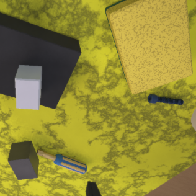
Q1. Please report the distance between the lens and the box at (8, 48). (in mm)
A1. Looks like 193 millimetres.

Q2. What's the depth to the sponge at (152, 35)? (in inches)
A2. Close to 8.9 inches.

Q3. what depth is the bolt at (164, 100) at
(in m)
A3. 0.306 metres from the camera.

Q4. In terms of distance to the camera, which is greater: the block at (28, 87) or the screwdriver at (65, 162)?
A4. That would be the screwdriver.

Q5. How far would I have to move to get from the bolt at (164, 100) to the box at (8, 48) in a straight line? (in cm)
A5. Just about 21.6 centimetres.

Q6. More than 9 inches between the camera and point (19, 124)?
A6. Yes.

